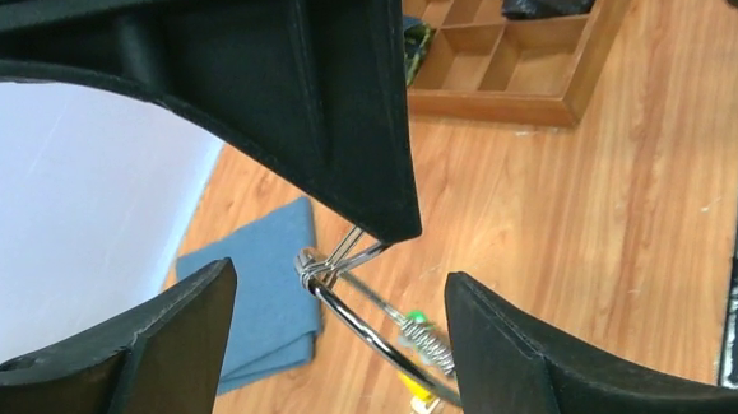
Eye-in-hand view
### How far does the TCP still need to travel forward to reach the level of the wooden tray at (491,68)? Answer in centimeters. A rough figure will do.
36 centimeters forward.

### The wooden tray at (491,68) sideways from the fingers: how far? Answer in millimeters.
146 millimeters to the right, approximately.

